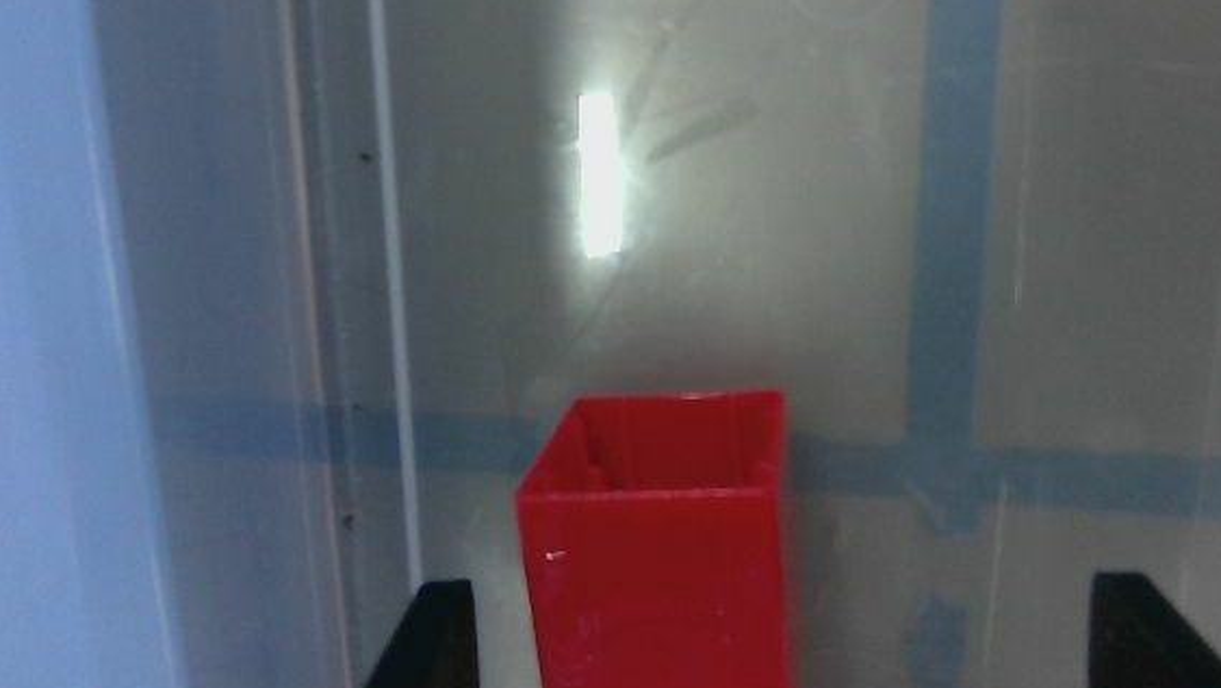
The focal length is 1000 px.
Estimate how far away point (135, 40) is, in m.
0.13
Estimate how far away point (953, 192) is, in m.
0.14
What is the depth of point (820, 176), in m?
0.14
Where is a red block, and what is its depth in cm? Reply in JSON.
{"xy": [660, 574], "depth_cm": 11.8}
